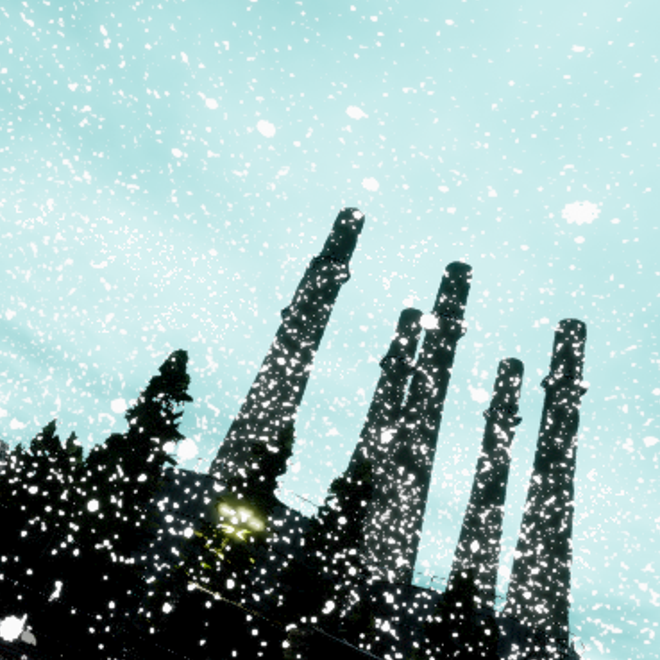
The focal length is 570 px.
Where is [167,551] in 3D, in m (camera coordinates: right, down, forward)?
(-11.06, 15.13, 36.44)

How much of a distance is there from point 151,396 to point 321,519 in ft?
46.7

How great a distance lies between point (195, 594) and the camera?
24.6m

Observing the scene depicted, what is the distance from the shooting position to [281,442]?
34.5 metres

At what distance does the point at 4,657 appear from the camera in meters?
16.9

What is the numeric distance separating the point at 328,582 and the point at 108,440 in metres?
16.4

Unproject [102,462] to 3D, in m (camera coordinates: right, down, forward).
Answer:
(-15.64, 9.33, 36.82)

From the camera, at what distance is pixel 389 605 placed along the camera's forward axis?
151ft

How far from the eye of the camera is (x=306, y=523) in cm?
3956

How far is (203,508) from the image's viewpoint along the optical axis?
125 ft

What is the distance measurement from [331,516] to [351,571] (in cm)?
2682

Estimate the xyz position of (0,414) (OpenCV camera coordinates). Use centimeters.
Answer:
(-650, 173, 1038)

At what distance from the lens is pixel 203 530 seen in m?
32.2

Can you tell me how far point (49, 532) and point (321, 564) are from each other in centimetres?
1700

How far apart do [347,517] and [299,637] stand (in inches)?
478

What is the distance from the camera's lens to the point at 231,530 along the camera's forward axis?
3142cm

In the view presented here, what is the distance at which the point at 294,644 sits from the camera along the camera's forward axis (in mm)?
23600

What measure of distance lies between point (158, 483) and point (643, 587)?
3079 centimetres
